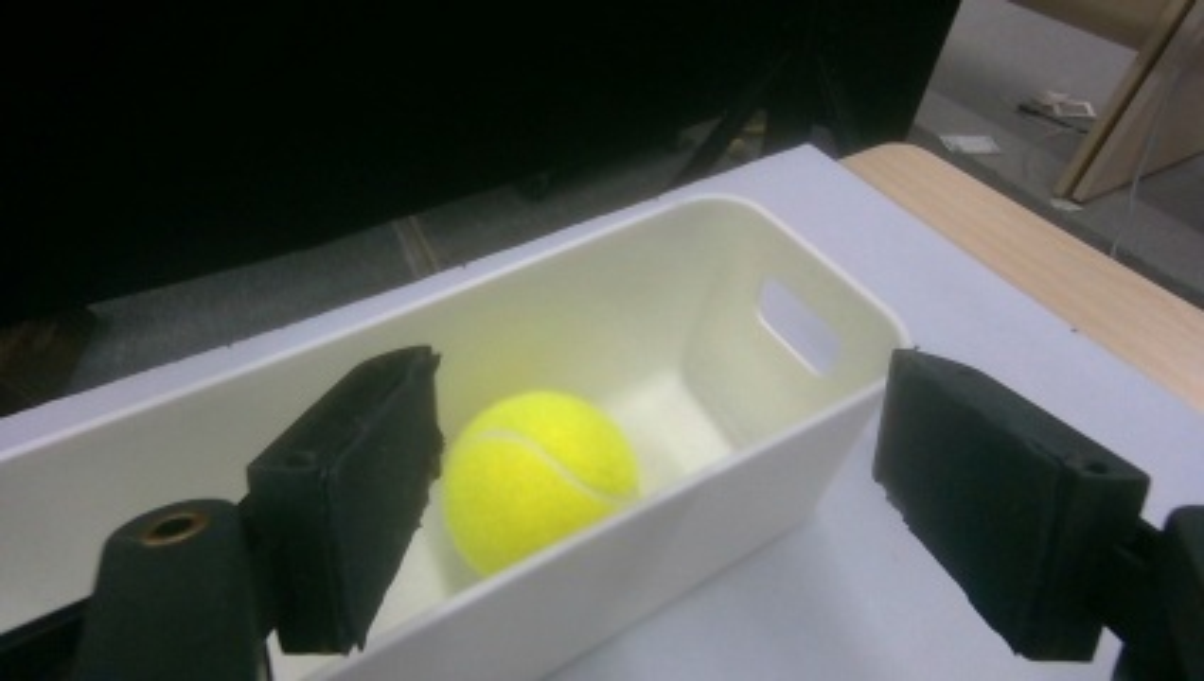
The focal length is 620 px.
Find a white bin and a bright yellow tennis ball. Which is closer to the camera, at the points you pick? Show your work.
White bin: at (671, 313), depth ≈ 25.6 cm
Bright yellow tennis ball: at (540, 469), depth ≈ 19.0 cm
Compare the depths: 19.0 < 25.6
Answer: bright yellow tennis ball
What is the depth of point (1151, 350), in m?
0.33
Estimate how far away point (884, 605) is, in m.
0.22
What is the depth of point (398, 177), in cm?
116.8
